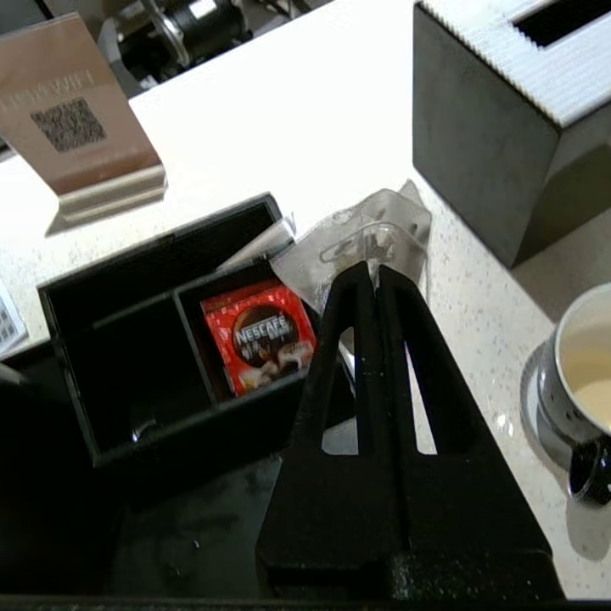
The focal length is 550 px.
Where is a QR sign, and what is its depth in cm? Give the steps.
Location: (70, 126)
Opposite edges: (44, 134), (95, 117)
Size in pixels = sqrt((95 - 44)^2 + (134 - 117)^2) = 54 px
True size ≈ 4.2 cm
Distance = focal length * true size / size in pixels = 550 * 4.2 / 54 = 42.8 cm
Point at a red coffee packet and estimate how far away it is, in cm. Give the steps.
Location: (259, 323)
Opposite edges: (219, 349), (307, 316)
Size in pixels = sqrt((307 - 219)^2 + (349 - 316)^2) = 94 px
True size ≈ 6.3 cm
Distance = focal length * true size / size in pixels = 550 * 6.3 / 94 = 36.9 cm
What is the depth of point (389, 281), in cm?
12.6
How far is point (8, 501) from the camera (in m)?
0.279
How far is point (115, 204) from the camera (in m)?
0.490
